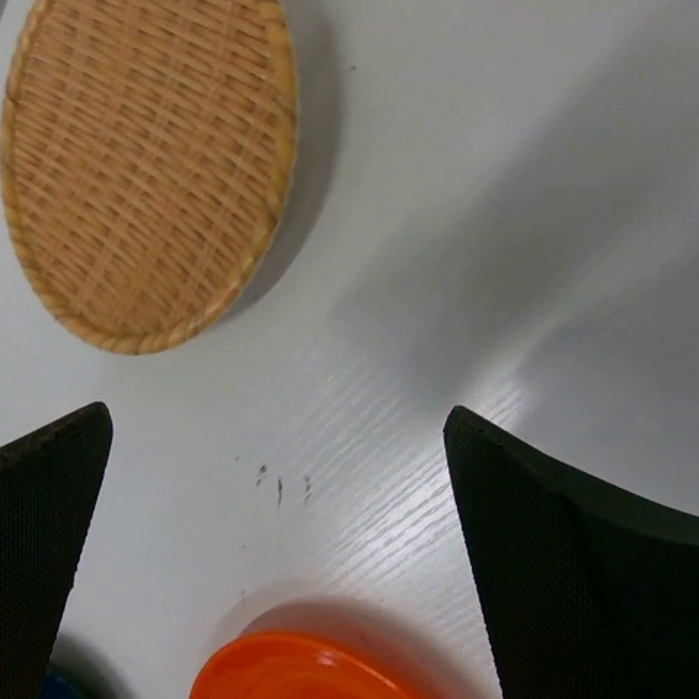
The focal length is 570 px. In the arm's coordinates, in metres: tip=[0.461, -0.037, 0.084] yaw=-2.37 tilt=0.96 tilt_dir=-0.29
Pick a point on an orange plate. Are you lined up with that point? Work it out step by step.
Orange plate: at (264, 666)
Spot straight below the gripper: (389, 388)
Error right in the picture ~ -0.051 m
Error up in the picture ~ -0.119 m
Picture right, in the arm's axes = (cos(yaw), sin(yaw)) = (cos(-2.37), sin(-2.37)) = (-0.717, -0.697)
Picture up, in the arm's axes = (-sin(yaw), cos(yaw)) = (0.697, -0.717)
Move = error right * picture right + error up * picture up = -0.051 * (-0.717, -0.697) + (-0.119) * (0.697, -0.717) = (-0.046, 0.121) m
Goal = tip + move = (0.461, -0.037) + (-0.046, 0.121) = (0.415, 0.084) m
Distance to move = sqrt((-0.046)**2 + 0.121**2) = 0.129 m
Lined up (within 0.02 m)? 0.129 >= 0.02, so no
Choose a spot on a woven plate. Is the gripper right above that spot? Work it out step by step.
Woven plate: at (147, 130)
Spot straight below the gripper: (389, 388)
Error right in the picture ~ -0.110 m
Error up in the picture ~ 0.106 m
Picture right, in the arm's axes = (cos(yaw), sin(yaw)) = (cos(-2.37), sin(-2.37)) = (-0.717, -0.697)
Picture up, in the arm's axes = (-sin(yaw), cos(yaw)) = (0.697, -0.717)
Move = error right * picture right + error up * picture up = -0.110 * (-0.717, -0.697) + 0.106 * (0.697, -0.717) = (0.153, 0.001) m
Goal = tip + move = (0.461, -0.037) + (0.153, 0.001) = (0.614, -0.036) m
Distance to move = sqrt(0.153**2 + 0.001**2) = 0.153 m
Lined up (within 0.02 m)? 0.153 >= 0.02, so no
